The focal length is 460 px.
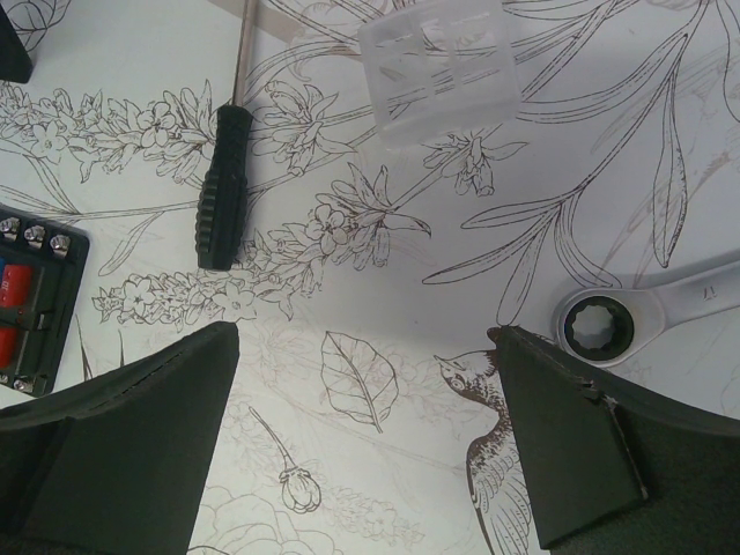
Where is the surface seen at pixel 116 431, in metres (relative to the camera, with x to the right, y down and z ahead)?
(-0.044, 0.026, 0.076)

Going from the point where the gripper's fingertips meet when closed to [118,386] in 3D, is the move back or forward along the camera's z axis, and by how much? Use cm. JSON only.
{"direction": "back", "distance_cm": 6.2}

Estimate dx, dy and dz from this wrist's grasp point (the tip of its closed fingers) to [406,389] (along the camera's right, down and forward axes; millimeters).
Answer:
(20, 31, 53)

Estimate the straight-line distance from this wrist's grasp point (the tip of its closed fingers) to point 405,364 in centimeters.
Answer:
6.0

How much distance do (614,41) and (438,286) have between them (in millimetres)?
126

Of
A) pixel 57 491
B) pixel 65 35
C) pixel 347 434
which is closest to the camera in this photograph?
pixel 57 491

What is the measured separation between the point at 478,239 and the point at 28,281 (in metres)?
0.20

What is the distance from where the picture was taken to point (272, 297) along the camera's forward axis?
8.34 inches

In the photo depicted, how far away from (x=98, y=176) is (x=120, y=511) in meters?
0.20

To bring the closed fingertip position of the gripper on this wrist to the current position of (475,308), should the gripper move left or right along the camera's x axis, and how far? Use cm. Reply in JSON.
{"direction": "right", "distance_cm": 5.0}

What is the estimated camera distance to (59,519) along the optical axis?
65 mm

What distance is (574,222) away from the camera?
0.625 ft

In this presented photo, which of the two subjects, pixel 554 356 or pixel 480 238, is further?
pixel 480 238

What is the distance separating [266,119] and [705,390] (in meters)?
0.22

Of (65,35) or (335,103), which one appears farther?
(65,35)

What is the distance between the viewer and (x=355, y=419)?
0.675 ft

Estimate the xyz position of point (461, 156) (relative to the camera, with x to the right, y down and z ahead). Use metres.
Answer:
(0.038, -0.054, 0.198)

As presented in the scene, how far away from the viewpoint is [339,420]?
0.679ft

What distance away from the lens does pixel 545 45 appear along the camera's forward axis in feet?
0.63

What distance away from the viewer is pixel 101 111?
0.741ft

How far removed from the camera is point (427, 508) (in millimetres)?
201

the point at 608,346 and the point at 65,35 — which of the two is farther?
the point at 65,35

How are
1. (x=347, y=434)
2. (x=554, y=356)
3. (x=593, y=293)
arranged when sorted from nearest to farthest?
(x=554, y=356) < (x=593, y=293) < (x=347, y=434)

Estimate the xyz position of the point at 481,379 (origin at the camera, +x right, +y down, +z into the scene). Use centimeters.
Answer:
(4.7, 4.3, 19.7)

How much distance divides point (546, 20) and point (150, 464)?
0.21m

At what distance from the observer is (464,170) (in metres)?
0.20

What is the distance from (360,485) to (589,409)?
0.14 metres
